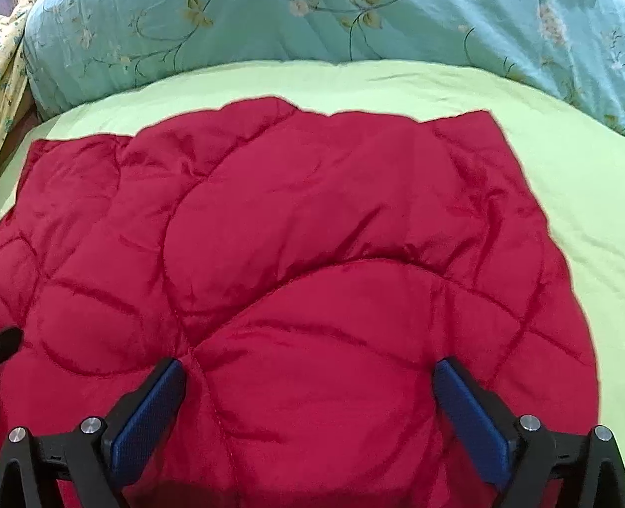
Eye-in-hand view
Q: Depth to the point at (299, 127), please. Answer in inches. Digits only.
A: 6.7
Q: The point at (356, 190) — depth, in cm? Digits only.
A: 12.6
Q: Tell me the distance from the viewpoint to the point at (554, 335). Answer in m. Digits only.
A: 0.093
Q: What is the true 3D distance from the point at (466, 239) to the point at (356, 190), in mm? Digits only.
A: 52
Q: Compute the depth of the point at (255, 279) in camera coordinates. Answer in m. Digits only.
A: 0.111
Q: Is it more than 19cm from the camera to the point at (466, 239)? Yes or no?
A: No
